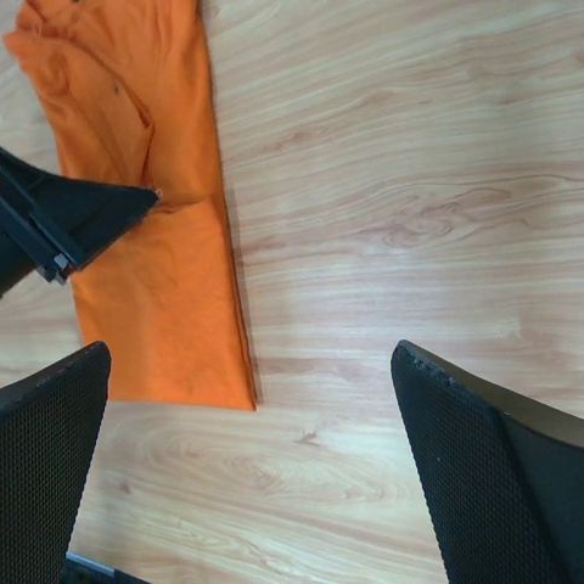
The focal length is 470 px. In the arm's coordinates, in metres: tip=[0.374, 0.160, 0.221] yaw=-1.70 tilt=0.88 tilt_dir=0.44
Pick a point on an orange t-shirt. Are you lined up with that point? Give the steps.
Orange t-shirt: pixel (116, 67)
Going straight down, the gripper lands at: (417, 279)
Offset right in the picture ≈ -0.260 m
Offset up in the picture ≈ 0.173 m
Picture right, in the arm's axes = (cos(yaw), sin(yaw)) = (cos(-1.70), sin(-1.70)) = (-0.129, -0.992)
Picture up, in the arm's axes = (-sin(yaw), cos(yaw)) = (0.992, -0.129)
Move = offset right × picture right + offset up × picture up = -0.260 × (-0.129, -0.992) + 0.173 × (0.992, -0.129) = (0.205, 0.236) m
Target = tip + move = (0.374, 0.160) + (0.205, 0.236) = (0.579, 0.396) m
Distance to move = √(0.205² + 0.236²) = 0.313 m
Lined up (within 0.02 m)? 0.313 ≥ 0.02, so no
